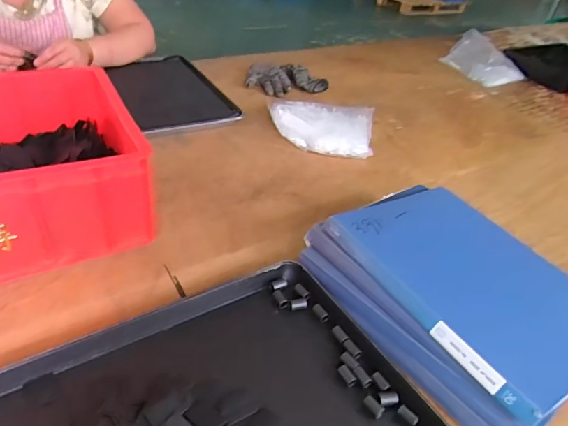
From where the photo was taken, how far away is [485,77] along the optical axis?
50.25 inches

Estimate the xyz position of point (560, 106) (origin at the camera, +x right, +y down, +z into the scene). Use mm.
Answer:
(741, -285, 1161)

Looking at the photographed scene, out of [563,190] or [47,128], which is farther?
[563,190]

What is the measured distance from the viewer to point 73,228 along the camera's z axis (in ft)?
1.725

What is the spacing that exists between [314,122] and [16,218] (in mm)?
546

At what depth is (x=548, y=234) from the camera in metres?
0.698

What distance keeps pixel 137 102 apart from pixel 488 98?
89.2 cm

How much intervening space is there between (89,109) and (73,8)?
0.467 m

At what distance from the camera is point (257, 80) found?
1.062 m

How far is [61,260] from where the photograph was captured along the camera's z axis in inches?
21.35

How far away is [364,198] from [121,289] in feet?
1.322

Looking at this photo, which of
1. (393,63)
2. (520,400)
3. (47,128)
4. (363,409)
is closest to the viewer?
(520,400)

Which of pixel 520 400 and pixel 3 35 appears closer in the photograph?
pixel 520 400

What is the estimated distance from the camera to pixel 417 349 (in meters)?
0.473

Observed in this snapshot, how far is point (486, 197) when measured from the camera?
0.773 metres

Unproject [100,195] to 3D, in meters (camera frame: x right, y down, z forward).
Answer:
(-0.218, -0.021, 0.515)

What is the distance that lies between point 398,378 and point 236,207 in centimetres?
35.8

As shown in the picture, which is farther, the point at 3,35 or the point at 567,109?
the point at 567,109

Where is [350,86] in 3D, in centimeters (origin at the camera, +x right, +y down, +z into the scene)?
(17.2, -32.7, 112.3)

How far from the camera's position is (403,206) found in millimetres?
610

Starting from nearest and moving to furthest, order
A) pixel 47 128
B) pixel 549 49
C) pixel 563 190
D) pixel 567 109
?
1. pixel 47 128
2. pixel 563 190
3. pixel 567 109
4. pixel 549 49

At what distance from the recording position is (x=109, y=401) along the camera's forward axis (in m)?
0.409

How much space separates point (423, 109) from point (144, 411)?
91.2cm
